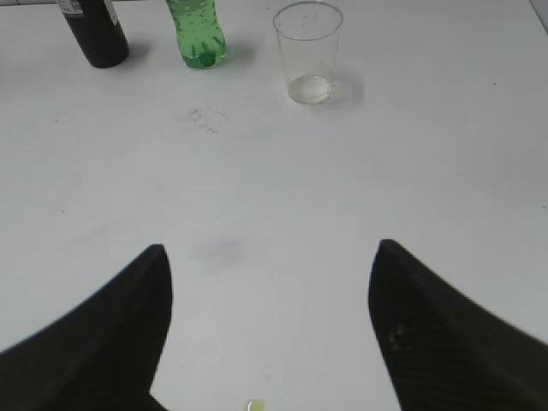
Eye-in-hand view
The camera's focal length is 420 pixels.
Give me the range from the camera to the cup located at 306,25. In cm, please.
47.2

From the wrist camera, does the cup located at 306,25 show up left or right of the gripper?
right

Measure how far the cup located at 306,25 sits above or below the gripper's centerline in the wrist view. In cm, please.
up by 4.5

